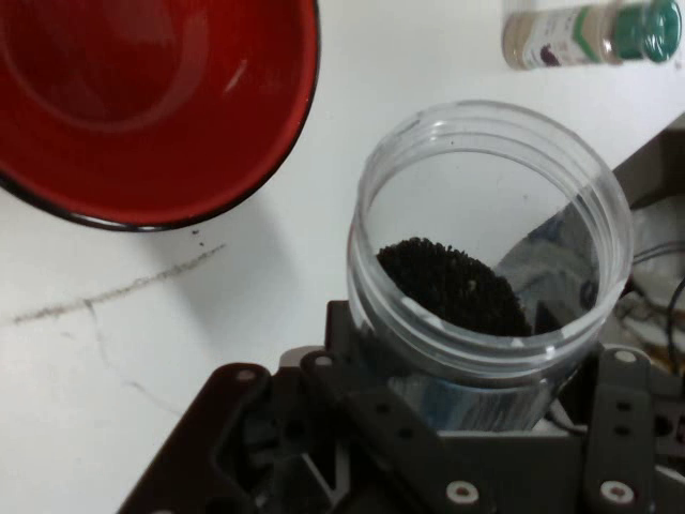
Is the spot at (521, 78) more in the foreground than the spot at (572, 444)? Answer yes or no. no
How far does the spot at (227, 203) lie from the point of view of this shot? about 0.271 m
From this vantage point, how far off is the spot at (20, 236)? about 0.284 m
How far into the scene is the spot at (21, 20), counting from the camera? about 0.264 m
i need the depth for the spot at (133, 469) about 0.338 m
If you stretched a string from the spot at (572, 444) straight to the spot at (521, 78), how long would it be? about 0.383 m
